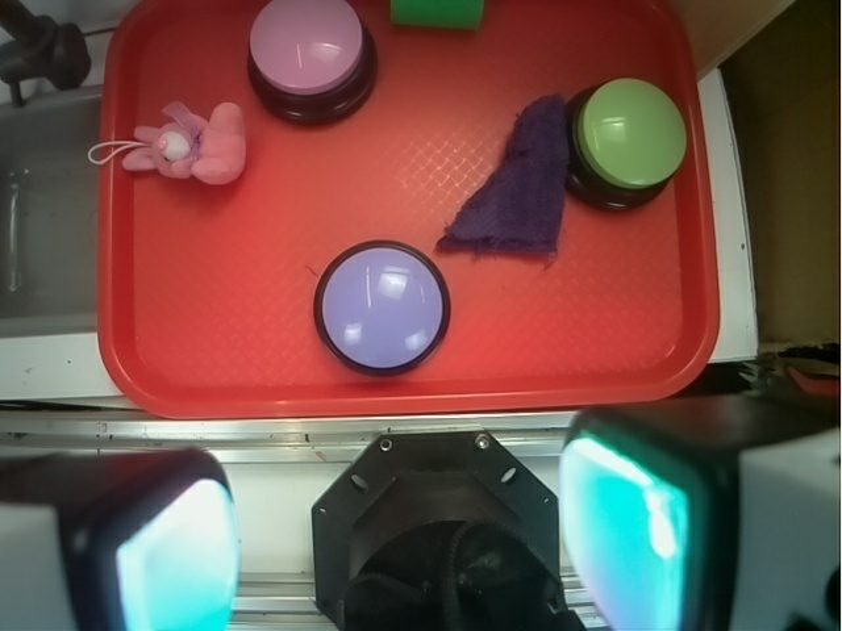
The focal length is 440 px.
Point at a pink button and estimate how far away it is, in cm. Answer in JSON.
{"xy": [309, 54], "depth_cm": 27.1}
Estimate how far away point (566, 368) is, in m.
0.298
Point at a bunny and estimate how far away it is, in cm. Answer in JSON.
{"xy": [198, 143], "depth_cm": 27.7}
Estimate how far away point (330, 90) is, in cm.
27.9
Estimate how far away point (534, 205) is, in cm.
28.6
